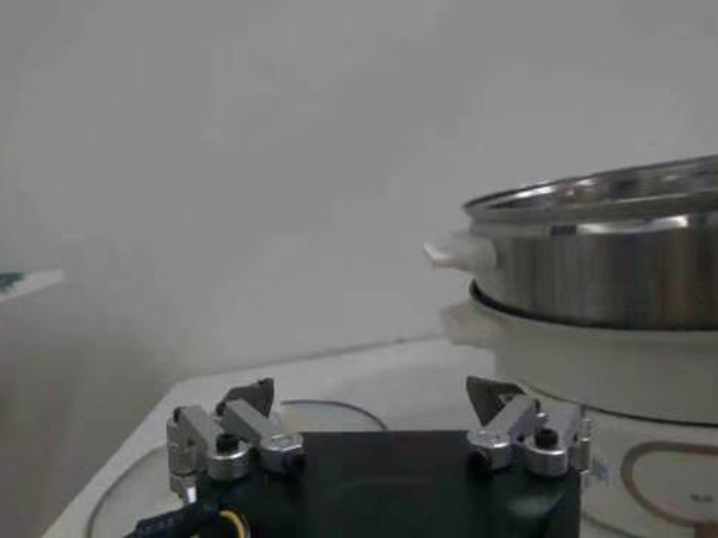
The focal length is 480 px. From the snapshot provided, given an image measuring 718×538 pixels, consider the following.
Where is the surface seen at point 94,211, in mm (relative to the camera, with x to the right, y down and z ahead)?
(-394, -86, 701)

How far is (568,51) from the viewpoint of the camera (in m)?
0.671

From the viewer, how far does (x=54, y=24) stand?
645 millimetres

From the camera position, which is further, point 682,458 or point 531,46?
point 531,46

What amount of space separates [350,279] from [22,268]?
0.501 metres

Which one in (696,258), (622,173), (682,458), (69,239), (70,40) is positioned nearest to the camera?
(696,258)

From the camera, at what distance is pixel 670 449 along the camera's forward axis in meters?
0.273

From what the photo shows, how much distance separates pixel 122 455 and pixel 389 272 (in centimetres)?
42.7

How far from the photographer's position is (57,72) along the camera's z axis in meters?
0.659

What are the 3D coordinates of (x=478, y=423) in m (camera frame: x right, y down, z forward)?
(0.121, 0.156, 0.487)

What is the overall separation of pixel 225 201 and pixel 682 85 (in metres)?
0.668

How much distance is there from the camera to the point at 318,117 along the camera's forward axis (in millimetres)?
683

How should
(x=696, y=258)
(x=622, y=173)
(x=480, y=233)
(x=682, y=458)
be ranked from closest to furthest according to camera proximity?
(x=696, y=258) → (x=682, y=458) → (x=480, y=233) → (x=622, y=173)

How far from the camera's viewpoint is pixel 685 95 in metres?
0.684

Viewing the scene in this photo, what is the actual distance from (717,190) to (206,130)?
614 mm

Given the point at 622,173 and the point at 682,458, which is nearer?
the point at 682,458

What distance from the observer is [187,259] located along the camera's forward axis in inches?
28.38

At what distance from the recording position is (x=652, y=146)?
0.697 metres

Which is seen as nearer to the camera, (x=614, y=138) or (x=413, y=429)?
(x=413, y=429)

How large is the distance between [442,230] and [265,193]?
267 mm

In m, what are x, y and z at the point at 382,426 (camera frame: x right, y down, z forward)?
(0.024, 0.166, 0.506)

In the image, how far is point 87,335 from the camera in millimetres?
741

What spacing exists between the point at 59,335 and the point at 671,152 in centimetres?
96.4
